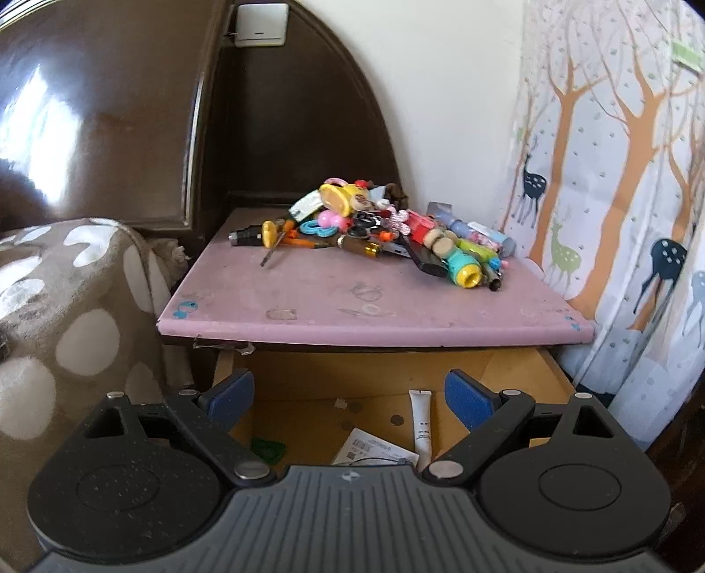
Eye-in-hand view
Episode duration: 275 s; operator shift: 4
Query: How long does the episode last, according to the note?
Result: 275 s
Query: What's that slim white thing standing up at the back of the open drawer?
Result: It's a slim white squeeze tube.
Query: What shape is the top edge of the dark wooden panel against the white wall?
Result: Curved, like an arch
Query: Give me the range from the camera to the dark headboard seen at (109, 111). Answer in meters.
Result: 0.325 meters
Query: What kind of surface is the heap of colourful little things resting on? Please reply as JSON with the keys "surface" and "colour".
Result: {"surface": "tabletop above an open drawer", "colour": "pink"}
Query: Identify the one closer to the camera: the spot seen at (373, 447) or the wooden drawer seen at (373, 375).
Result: the spot seen at (373, 447)
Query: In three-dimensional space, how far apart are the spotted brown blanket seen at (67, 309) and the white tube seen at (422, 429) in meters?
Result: 0.424 meters
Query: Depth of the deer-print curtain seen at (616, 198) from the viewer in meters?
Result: 0.291 meters
